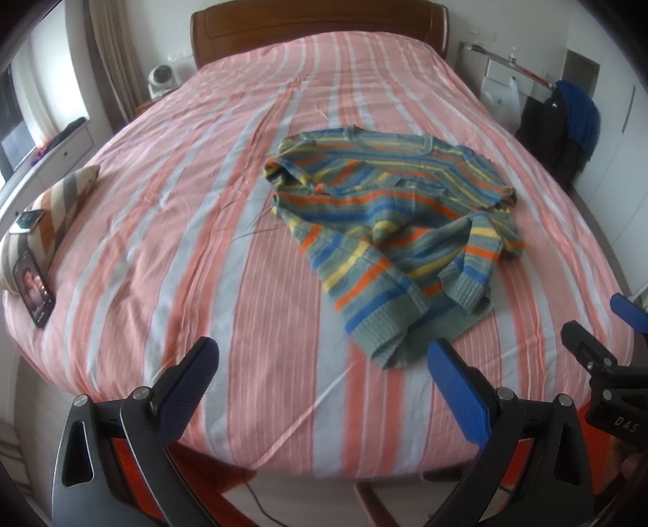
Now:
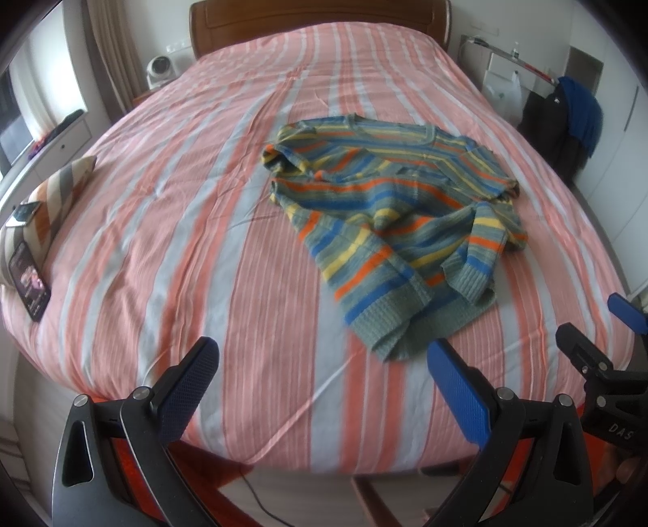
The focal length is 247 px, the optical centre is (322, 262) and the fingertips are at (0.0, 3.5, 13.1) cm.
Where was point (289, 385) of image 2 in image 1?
[292, 392]
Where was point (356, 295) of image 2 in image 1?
[356, 305]
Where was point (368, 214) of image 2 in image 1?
[367, 227]
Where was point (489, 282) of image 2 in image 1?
[486, 290]
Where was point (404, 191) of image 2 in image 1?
[402, 204]
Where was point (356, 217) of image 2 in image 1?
[355, 229]
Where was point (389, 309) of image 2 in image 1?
[388, 319]
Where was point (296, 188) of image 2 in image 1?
[297, 201]
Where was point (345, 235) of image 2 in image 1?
[345, 247]
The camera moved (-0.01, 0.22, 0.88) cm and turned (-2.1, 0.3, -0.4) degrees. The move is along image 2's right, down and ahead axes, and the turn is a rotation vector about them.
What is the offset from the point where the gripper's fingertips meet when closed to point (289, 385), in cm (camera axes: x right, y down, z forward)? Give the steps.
Match in image 1: (292, 392)
Lens distortion: too large to triangulate
Depth ≈ 18.7 cm
Right of the camera ≈ -2.7 cm
Down from the camera ≈ 10.3 cm
From the fingertips = (right, down, depth) - fingertips = (-2.7, 10.3, 18.7) - (0.0, 3.5, 13.1) = (-2.7, 6.8, 5.6) cm
Between the fingers? no
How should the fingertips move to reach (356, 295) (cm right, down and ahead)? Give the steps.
Match in image 1: (356, 305)
Lens distortion: small
With the camera's turn undone = (356, 305) rotated by (2.1, -0.3, 0.4) degrees = (354, 296)
Parallax in x = 354 - 356 = -2 px, too small to triangulate
Depth ≈ 20.2 cm
Right of the camera = (x - centre x) * depth / focal length = (356 - 322) * 20.2 / 247 = 2.8 cm
Down from the camera = (y - centre y) * depth / focal length = (295 - 262) * 20.2 / 247 = 2.7 cm
From the fingertips = (right, down, depth) - fingertips = (2.8, 2.7, 20.2) - (0.0, 3.5, 13.1) = (2.8, -0.8, 7.1) cm
Between the fingers? no
